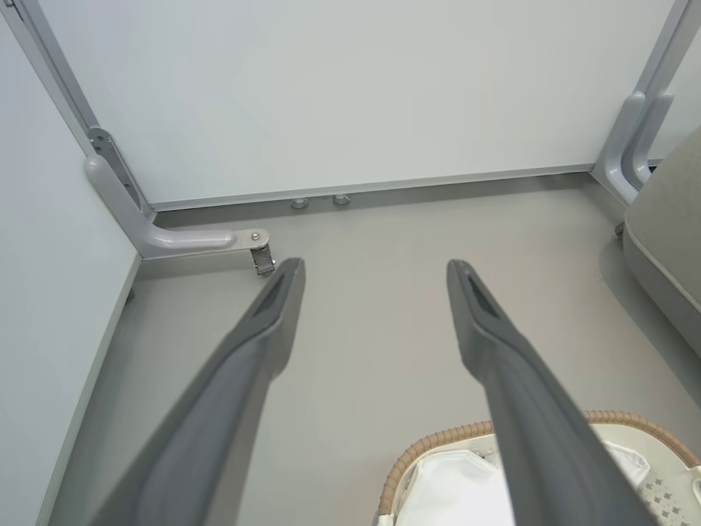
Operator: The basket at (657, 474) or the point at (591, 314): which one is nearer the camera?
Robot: basket at (657, 474)
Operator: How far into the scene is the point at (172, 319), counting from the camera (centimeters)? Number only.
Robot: 65.9
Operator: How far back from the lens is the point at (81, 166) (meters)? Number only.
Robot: 0.513
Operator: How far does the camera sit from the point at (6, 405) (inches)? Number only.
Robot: 13.3
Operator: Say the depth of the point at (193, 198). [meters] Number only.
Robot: 0.761
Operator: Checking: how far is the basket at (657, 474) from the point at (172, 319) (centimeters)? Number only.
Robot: 73.1
